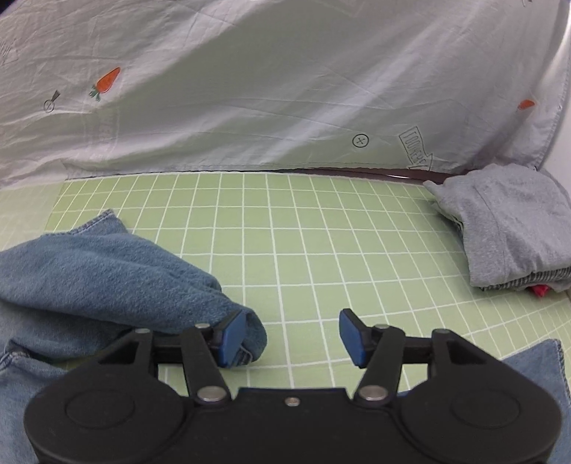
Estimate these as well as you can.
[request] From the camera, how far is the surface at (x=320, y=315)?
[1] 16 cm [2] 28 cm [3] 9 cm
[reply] [2] 28 cm
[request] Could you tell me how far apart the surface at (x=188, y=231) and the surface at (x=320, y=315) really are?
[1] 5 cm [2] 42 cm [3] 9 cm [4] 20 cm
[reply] [4] 20 cm
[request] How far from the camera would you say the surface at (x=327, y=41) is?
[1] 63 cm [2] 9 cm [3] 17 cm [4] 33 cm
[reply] [4] 33 cm
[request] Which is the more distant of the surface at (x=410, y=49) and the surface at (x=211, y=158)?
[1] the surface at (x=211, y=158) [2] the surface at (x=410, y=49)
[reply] [1] the surface at (x=211, y=158)
